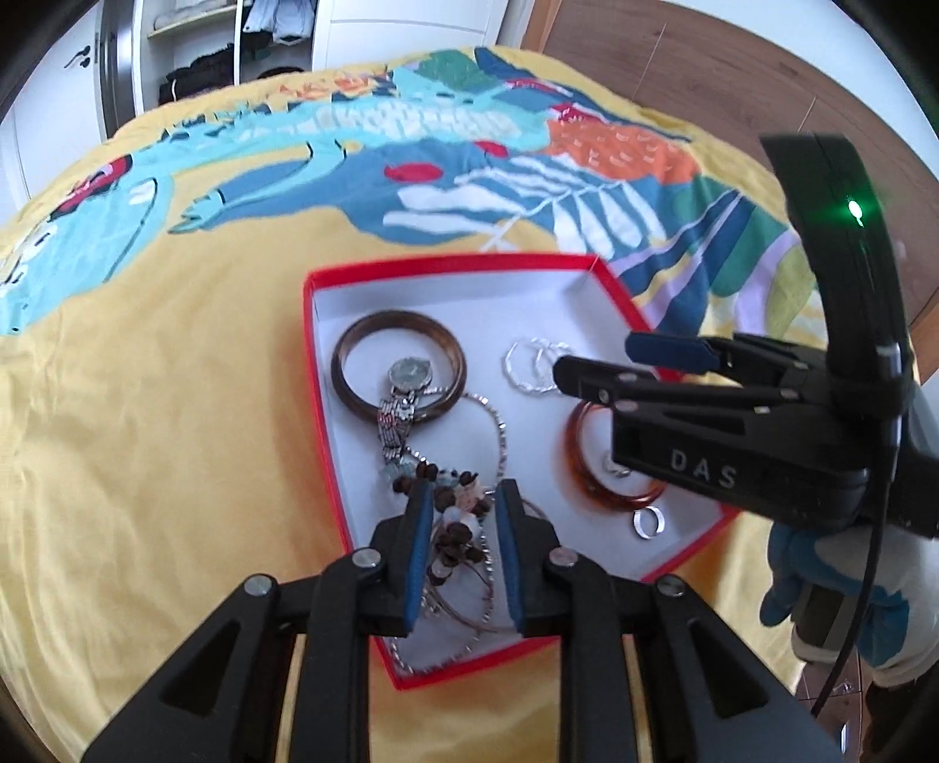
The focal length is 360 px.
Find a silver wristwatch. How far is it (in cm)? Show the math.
Pixel: (409, 374)
Edges: (380, 402), (415, 414)
Size in the image = √((415 − 380)² + (414 − 402)²) = 37 px
Physical size ≈ 1.9 cm
Distance = focal length × physical size ÷ size in the image = 360 × 1.9 ÷ 37 = 18.5 cm
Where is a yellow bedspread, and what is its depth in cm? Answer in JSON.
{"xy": [161, 475], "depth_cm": 14.1}
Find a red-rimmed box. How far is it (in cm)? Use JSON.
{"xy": [493, 300], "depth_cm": 24.1}
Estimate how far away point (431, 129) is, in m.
0.403
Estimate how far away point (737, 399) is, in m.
0.090
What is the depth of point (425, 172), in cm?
32.8
